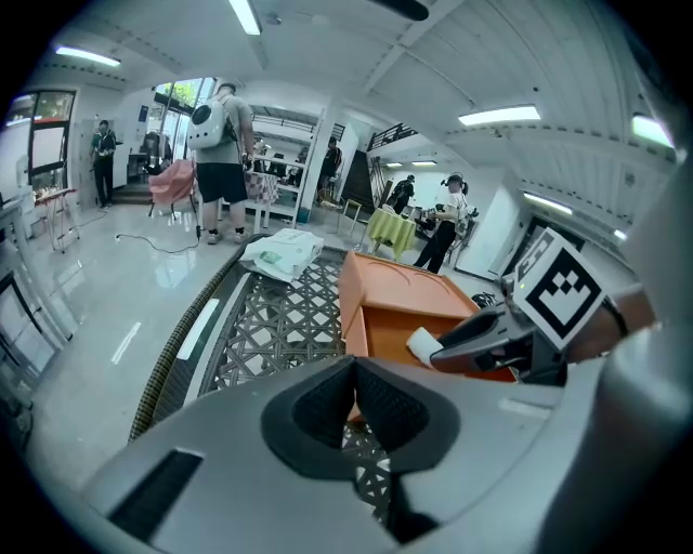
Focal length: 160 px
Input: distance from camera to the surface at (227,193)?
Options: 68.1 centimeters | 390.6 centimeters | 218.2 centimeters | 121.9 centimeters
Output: 121.9 centimeters
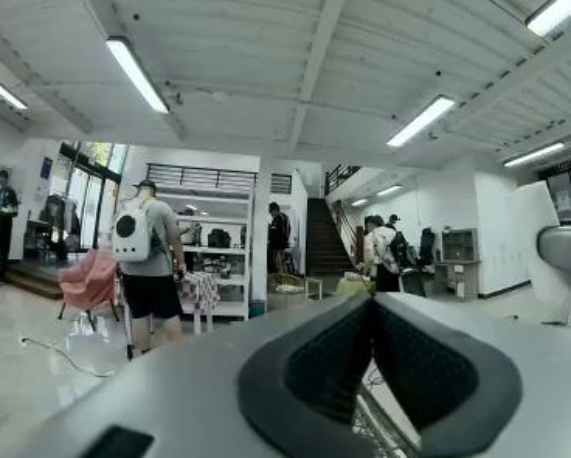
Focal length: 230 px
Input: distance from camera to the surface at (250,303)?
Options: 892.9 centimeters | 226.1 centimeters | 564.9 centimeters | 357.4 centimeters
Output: 357.4 centimeters
